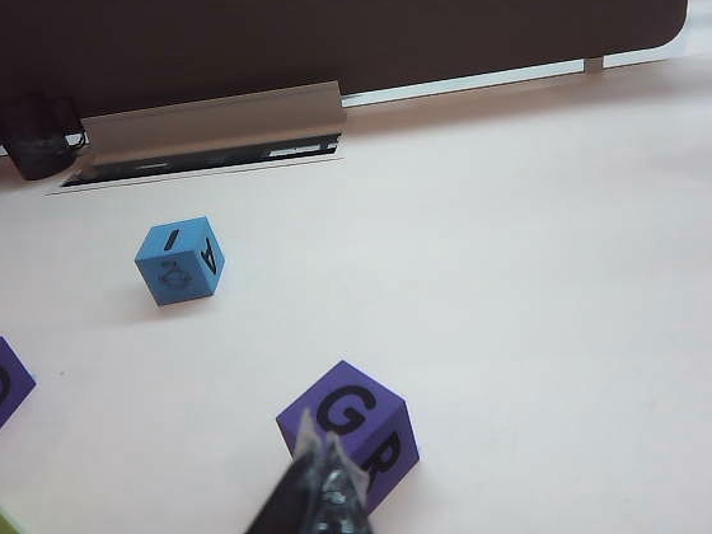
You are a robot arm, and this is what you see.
Measure the width of the blue block near (179, 260) from the image. Answer in centimetres. Reply in plain English.
About 7.1cm across.

dist the purple block near (351, 406) to the blue block near (179, 260), in centimetres? Reply in plain English.
Around 23.5cm, point to point.

hey which is further back, the blue block near (179, 260) or the purple block near (351, 406)
Reply in plain English.
The blue block.

